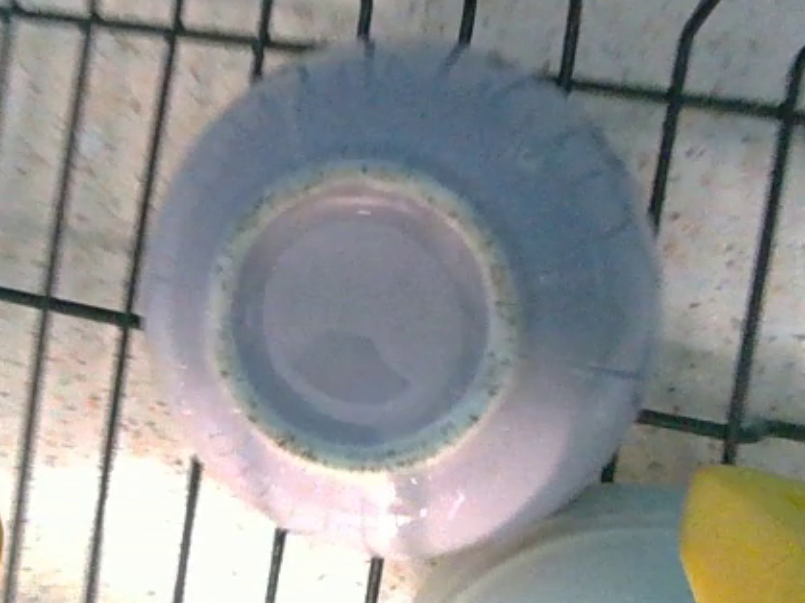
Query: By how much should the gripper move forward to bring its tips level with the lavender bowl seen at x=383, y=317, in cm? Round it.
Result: 3
